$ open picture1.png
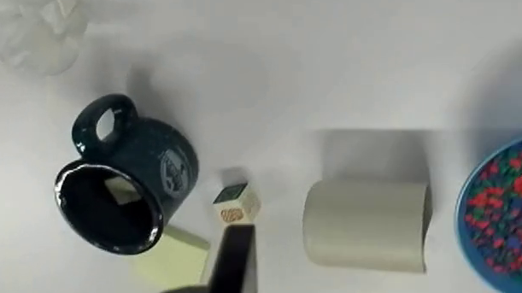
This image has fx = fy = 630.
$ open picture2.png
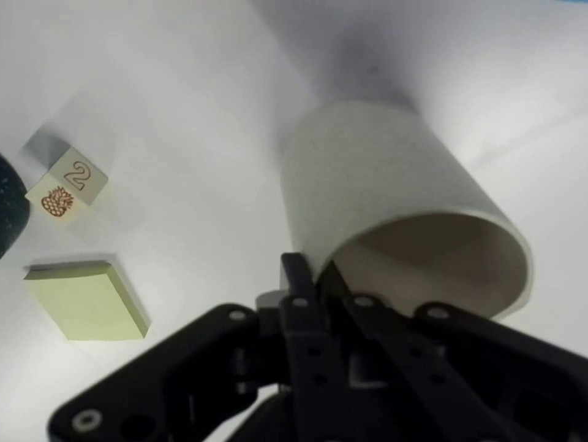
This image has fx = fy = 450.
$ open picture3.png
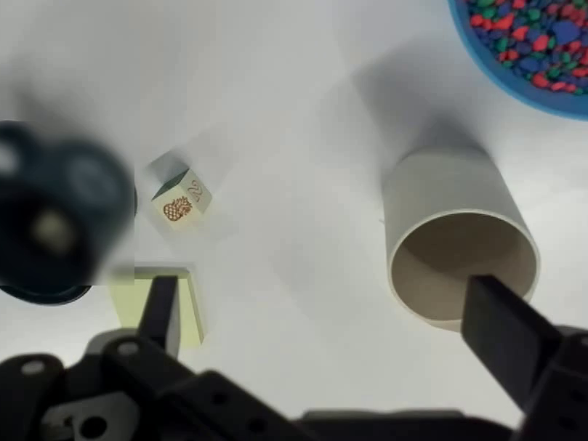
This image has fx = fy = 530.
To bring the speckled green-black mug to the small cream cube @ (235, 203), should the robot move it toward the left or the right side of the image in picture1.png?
right
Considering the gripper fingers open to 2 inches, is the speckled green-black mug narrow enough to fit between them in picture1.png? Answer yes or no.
no
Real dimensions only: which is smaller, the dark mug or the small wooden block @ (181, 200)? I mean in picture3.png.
the small wooden block
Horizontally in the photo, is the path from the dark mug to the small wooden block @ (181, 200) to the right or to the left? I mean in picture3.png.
right
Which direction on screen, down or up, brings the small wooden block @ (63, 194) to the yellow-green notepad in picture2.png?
down
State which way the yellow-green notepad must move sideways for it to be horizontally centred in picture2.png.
right
